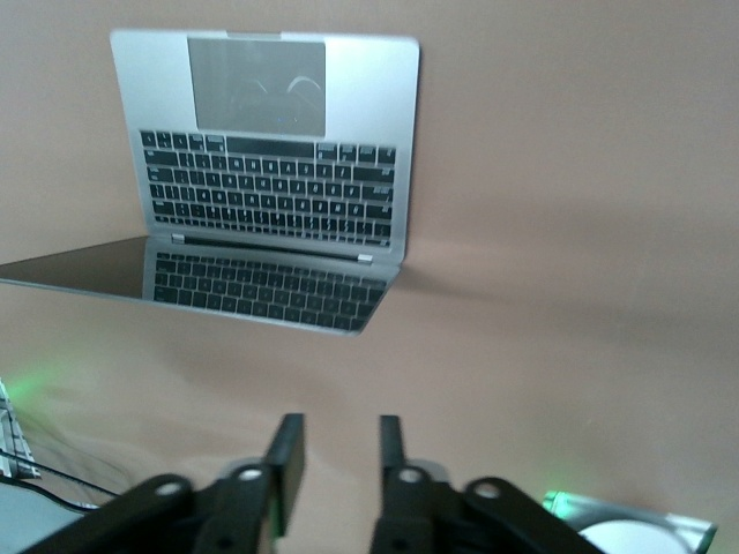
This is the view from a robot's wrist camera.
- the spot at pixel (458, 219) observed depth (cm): 44.7
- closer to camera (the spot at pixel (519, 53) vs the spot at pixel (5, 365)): spot at pixel (519, 53)
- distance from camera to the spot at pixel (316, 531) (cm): 69.0
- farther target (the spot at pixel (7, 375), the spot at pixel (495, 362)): spot at pixel (7, 375)
